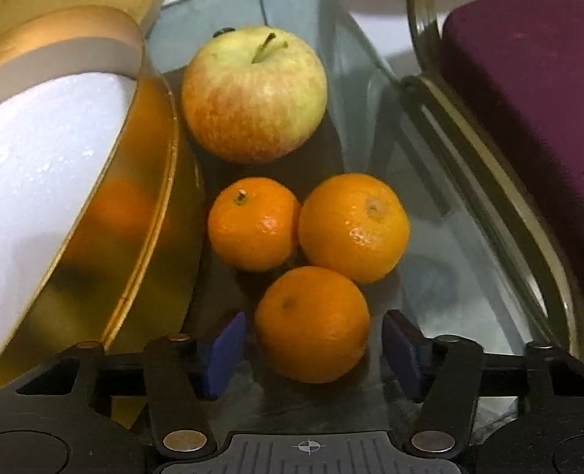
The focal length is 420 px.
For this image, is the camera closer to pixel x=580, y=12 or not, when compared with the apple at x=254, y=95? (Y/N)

N

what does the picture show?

A black gripper at the bottom edge with its fingers on either side of an orange fruit, with two more orange fruits and a yellow-green apple behind it, a shiny gold-sided object on the left and dark purple fabric on the right.

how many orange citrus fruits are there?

three

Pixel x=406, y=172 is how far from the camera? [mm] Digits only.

256

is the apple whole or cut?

whole

